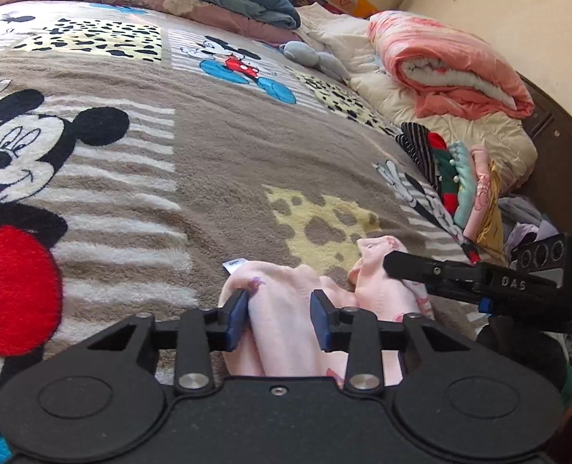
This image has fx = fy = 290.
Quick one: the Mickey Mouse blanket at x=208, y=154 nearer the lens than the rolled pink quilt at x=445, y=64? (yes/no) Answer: Yes
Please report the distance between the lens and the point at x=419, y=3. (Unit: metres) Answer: Looks like 1.228 m.
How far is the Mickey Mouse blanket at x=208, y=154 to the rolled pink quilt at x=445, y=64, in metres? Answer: The distance is about 0.834 m.
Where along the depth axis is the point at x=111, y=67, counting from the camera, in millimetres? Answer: I'd say 279 mm.
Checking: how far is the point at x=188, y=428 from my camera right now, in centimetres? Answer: 4.5 cm.
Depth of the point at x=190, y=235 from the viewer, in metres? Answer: I'd say 0.176 m.
